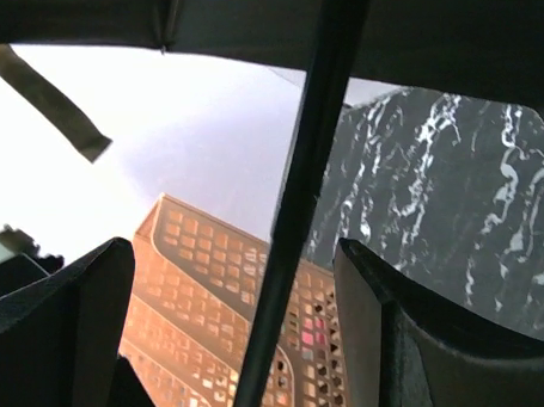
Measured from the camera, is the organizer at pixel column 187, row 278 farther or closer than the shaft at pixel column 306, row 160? farther
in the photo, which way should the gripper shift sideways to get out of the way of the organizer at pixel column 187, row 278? right
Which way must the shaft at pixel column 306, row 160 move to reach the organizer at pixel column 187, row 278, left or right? left
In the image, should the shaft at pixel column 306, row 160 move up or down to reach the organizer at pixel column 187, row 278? down
